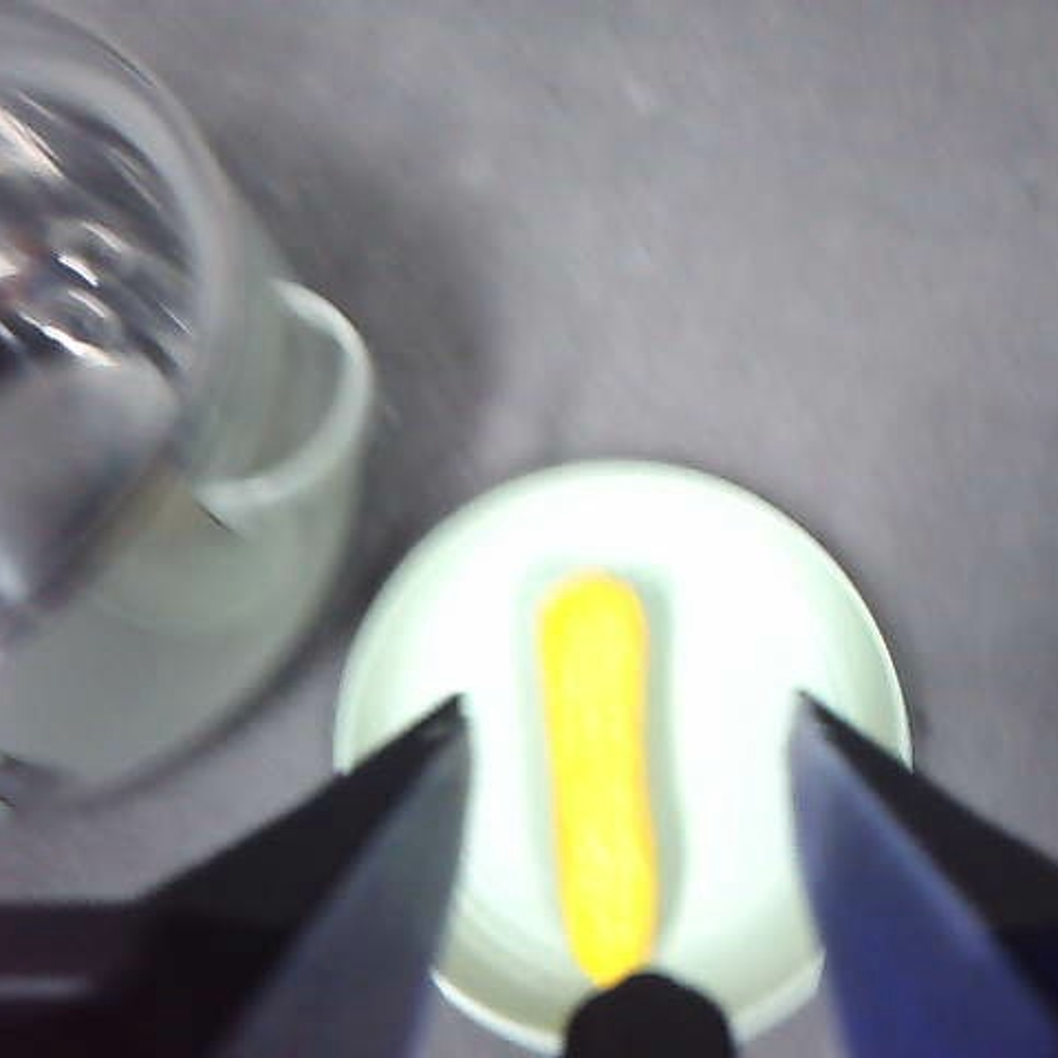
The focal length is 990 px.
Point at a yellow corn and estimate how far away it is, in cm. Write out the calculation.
Position in the image: (594, 638)
Opposite edges: (551, 781), (646, 778)
Apparent size = sqrt((646 - 551)**2 + (781 - 778)**2) = 95 px
Real size ~ 3.2 cm
Distance from the camera = focal length * real size / apparent size = 990 * 3.2 / 95 = 33.3 cm
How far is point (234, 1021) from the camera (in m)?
0.07
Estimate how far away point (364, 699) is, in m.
0.36
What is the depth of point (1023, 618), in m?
0.39
